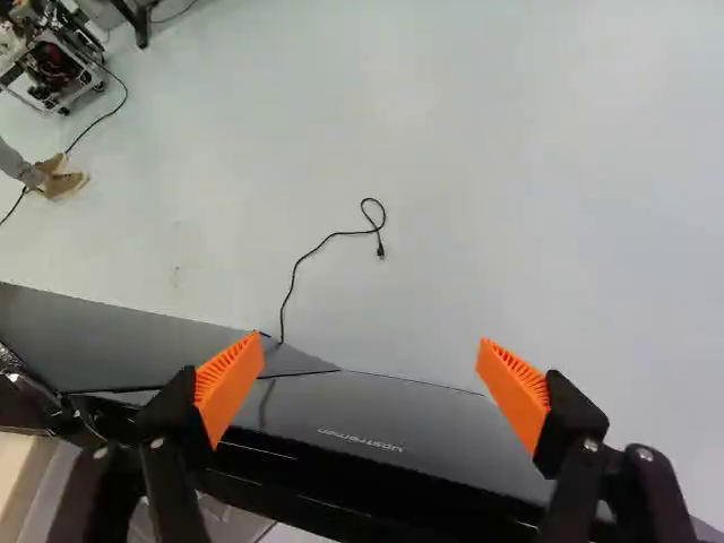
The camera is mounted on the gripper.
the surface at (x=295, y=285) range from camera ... 112.0 centimeters.
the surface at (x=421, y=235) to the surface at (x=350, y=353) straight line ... 53.0 centimeters.
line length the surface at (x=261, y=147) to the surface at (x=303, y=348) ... 104.8 centimeters.
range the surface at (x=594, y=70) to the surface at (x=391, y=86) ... 87.9 centimeters.
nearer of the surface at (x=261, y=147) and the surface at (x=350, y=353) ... The surface at (x=350, y=353).
